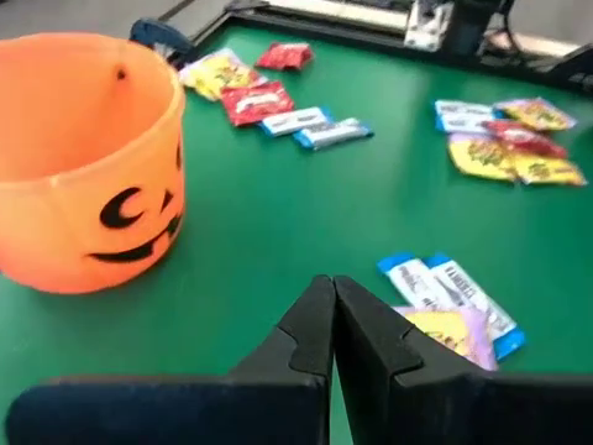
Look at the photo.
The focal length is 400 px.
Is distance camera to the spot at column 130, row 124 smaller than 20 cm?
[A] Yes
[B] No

B

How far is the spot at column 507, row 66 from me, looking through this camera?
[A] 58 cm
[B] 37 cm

A

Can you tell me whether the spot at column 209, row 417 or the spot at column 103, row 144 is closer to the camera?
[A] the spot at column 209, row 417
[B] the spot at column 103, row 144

A

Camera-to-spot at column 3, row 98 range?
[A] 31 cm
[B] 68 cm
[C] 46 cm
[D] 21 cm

A

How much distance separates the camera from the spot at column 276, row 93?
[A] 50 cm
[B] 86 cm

A

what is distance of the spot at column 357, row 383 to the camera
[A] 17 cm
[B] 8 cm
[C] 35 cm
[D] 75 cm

B

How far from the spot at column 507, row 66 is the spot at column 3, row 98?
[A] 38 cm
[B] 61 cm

B

